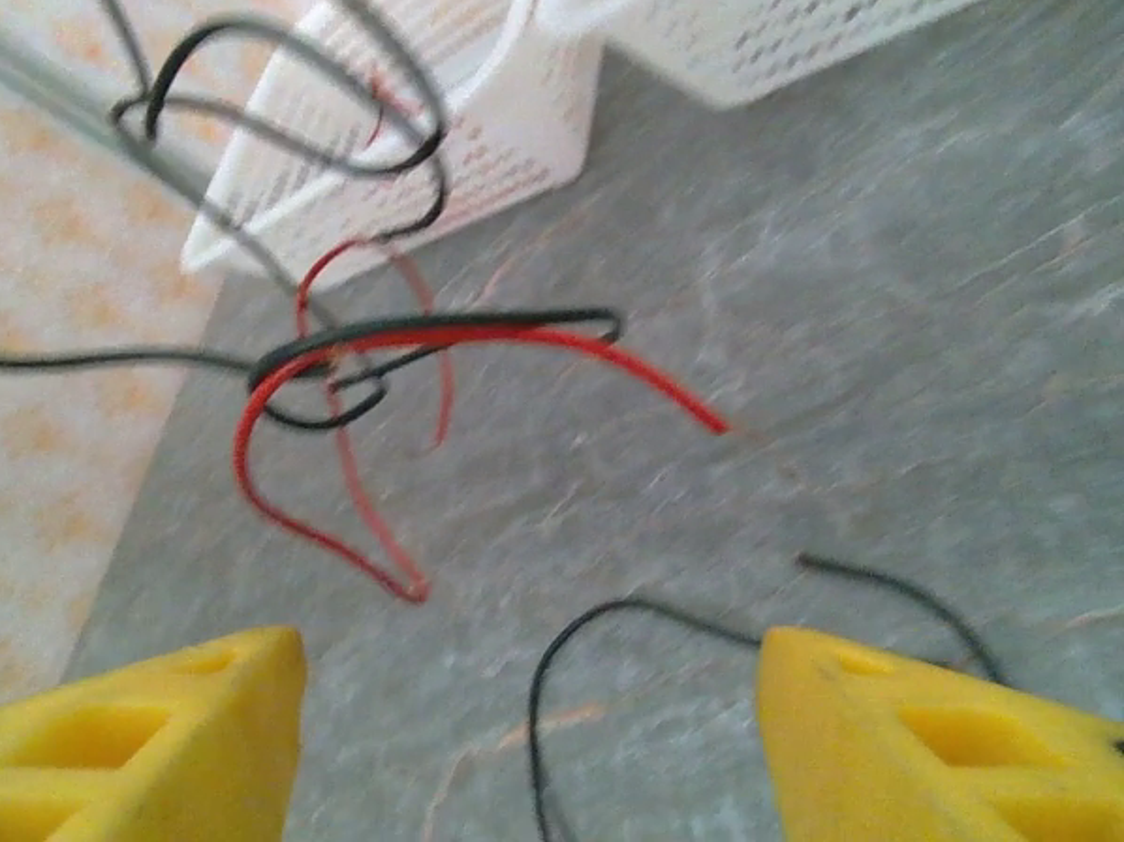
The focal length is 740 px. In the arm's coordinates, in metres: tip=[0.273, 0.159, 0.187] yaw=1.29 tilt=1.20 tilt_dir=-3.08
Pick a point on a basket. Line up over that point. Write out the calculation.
Basket: at (730, 19)
Where the gripper would land: (947, 788)
Gap right in the picture ~ 0.021 m, ignoring height (the point only appears left of the landing spot because of the viewpoint)
Gap up in the picture ~ 0.276 m
Picture right, in the arm's axes = (cos(yaw), sin(yaw)) = (cos(1.29), sin(1.29)) = (0.277, 0.961)
Picture up, in the arm's axes = (-sin(yaw), cos(yaw)) = (-0.961, 0.277)
Move = gap right * picture right + gap up * picture up = 0.021 * (0.277, 0.961) + 0.276 * (-0.961, 0.277) = (-0.259, 0.097) m
New position = tip + move = (0.273, 0.159) + (-0.259, 0.097) = (0.014, 0.256) m
Distance to move = sqrt((-0.259)**2 + 0.097**2) = 0.277 m
Lined up to begin with (within 0.02 m)? 0.277 >= 0.02, so no
